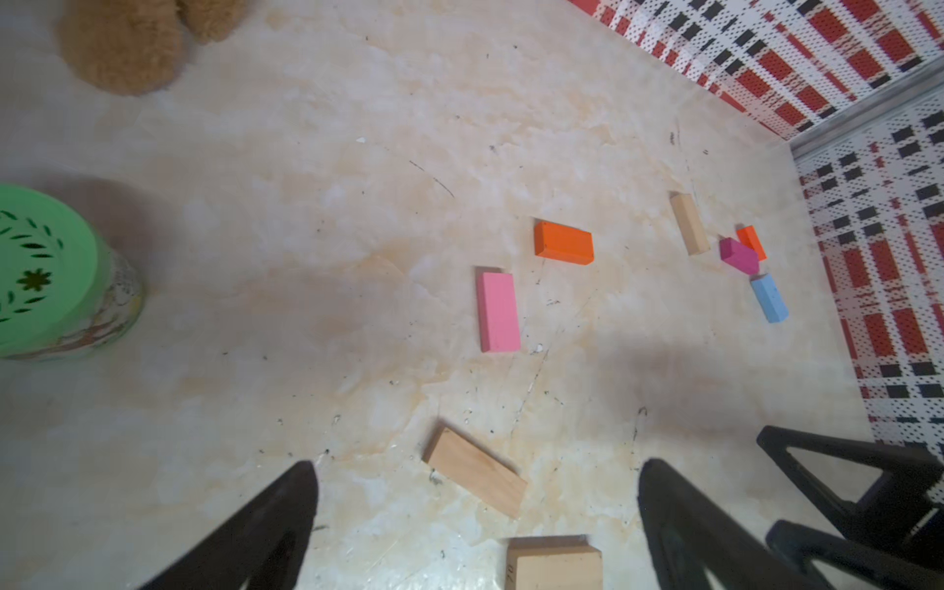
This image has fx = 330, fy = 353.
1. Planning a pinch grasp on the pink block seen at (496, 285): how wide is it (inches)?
Something like 1.3 in.
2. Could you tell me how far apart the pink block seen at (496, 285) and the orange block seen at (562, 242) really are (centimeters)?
approx 8.6 cm
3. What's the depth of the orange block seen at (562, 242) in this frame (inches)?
About 12.4 in from the camera.
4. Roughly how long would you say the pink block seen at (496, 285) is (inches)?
I'd put the pink block seen at (496, 285) at 2.4 in.
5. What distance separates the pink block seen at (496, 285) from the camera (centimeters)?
It's roughly 27.4 cm from the lens.
